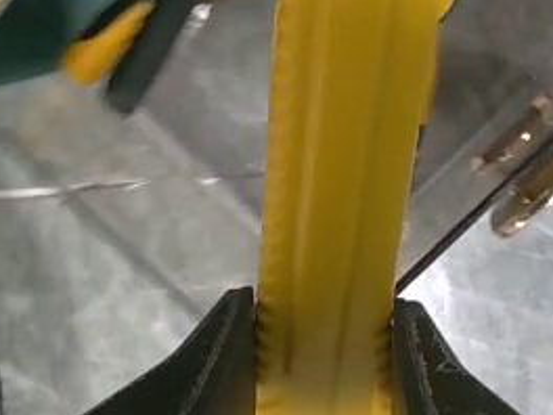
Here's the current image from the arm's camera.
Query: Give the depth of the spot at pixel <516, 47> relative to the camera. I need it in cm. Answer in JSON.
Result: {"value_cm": 22.3}
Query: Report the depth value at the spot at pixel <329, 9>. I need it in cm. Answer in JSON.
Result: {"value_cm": 11.6}
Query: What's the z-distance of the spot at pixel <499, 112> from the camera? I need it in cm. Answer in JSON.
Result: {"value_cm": 22.8}
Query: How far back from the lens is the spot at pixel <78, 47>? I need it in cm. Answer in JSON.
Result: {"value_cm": 22.4}
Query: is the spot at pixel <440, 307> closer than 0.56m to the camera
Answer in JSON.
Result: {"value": true}
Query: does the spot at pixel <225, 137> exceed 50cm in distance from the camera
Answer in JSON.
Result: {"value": false}
